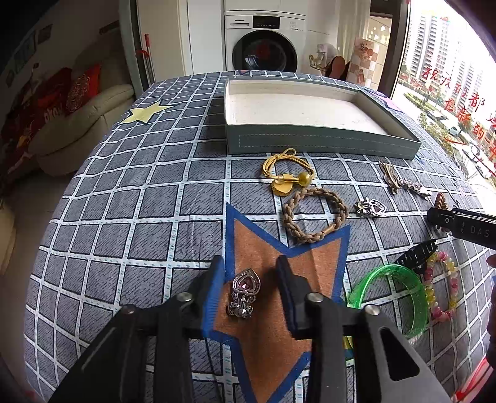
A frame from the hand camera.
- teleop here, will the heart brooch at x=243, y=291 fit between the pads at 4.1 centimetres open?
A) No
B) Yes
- B) Yes
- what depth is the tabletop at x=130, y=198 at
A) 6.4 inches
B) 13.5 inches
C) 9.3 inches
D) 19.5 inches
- A) 6.4 inches
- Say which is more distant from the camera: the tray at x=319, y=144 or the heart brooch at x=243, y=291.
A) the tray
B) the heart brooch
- A) the tray
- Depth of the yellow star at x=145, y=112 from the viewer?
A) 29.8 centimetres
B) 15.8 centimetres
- A) 29.8 centimetres
